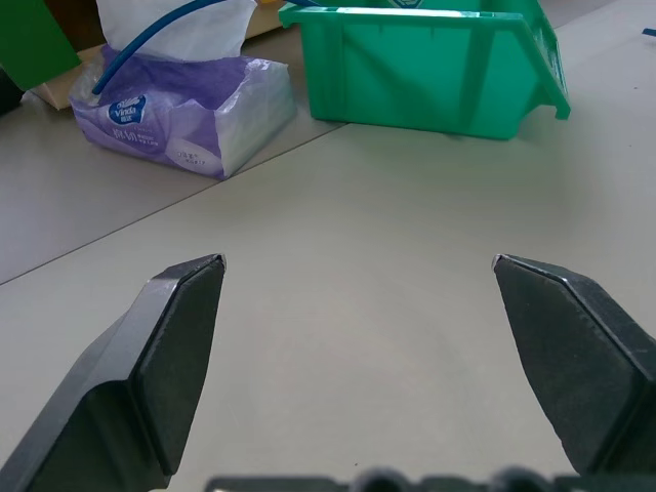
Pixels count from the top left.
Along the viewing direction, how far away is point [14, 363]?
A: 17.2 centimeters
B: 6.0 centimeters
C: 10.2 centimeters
A
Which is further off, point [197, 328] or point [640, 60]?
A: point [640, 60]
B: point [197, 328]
A
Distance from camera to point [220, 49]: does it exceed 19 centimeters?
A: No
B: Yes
B
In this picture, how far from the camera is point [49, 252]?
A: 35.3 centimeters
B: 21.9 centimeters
B
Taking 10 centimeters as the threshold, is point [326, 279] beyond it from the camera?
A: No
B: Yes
B
